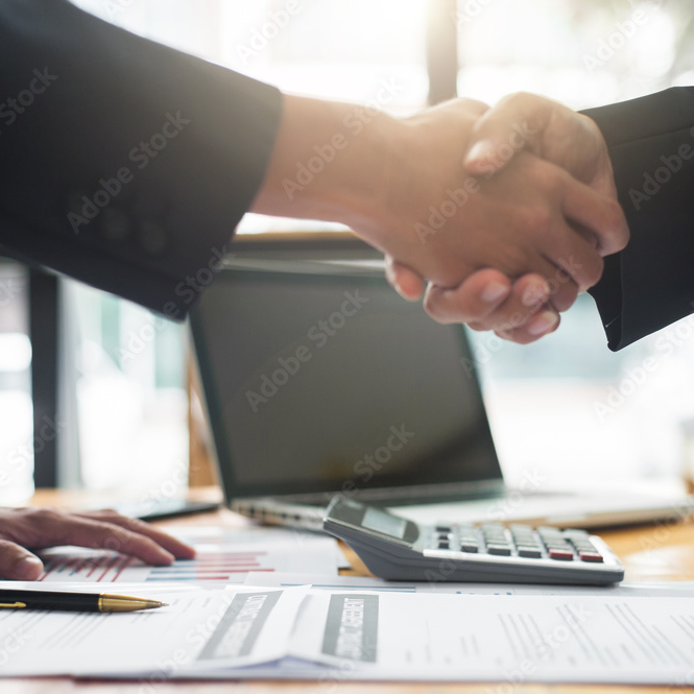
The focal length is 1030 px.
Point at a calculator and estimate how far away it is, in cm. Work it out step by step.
Position in the image: (470, 549)
Edge pixels: (324, 528), (622, 568)
Span in pixels = sqrt((622 - 324)**2 + (568 - 528)**2) = 301 px
Actual span ~ 18.6 cm
Depth = focal length * actual span / span in pixels = 1030 * 18.6 / 301 = 63.6 cm
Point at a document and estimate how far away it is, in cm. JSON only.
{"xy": [570, 637], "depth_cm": 50.8}
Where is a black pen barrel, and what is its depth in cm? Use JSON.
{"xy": [34, 599], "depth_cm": 54.1}
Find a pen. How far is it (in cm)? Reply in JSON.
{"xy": [44, 600], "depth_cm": 54.0}
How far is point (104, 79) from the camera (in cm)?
60.1
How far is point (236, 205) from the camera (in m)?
0.629
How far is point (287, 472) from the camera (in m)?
0.907
